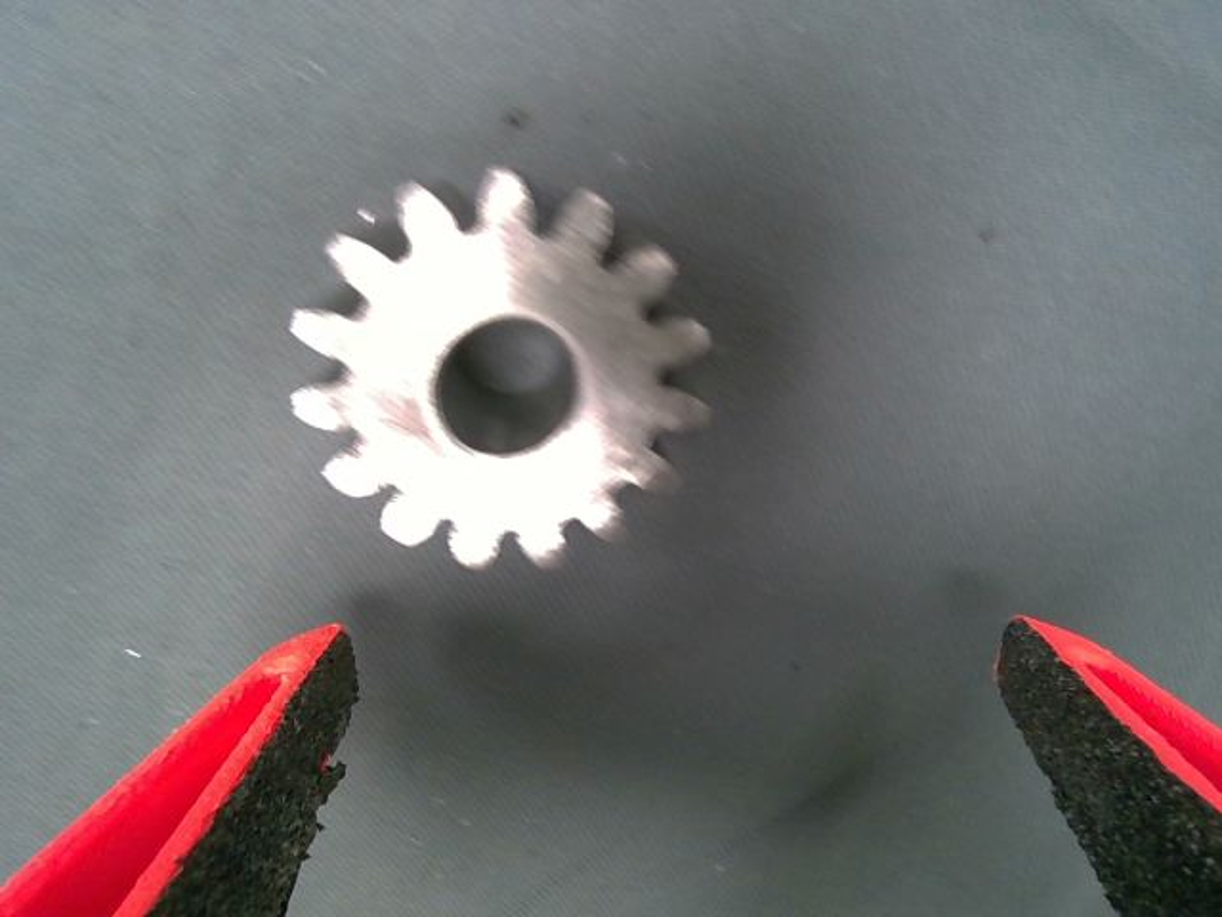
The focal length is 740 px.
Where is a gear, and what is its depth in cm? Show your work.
Pixel: (485, 276)
Edges: (354, 240), (626, 483)
Size in pixels = √((626 - 354)² + (483 - 240)²) = 365 px
Actual size ≈ 3.8 cm
Depth = focal length · actual size / size in pixels = 740 · 3.8 / 365 = 7.7 cm
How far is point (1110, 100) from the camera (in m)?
0.099
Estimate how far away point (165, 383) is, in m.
0.097
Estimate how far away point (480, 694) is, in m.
0.122
